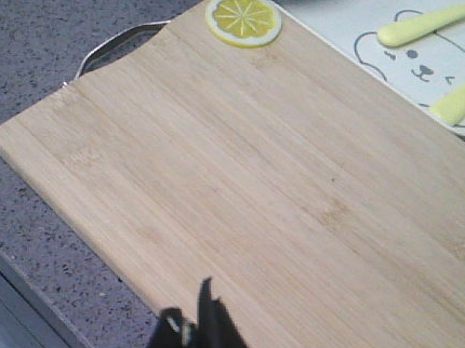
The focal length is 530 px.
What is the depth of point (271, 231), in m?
0.322
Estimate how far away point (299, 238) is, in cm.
32.2
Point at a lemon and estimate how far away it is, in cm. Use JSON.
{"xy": [242, 18], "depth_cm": 40.9}
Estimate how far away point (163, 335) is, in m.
0.097
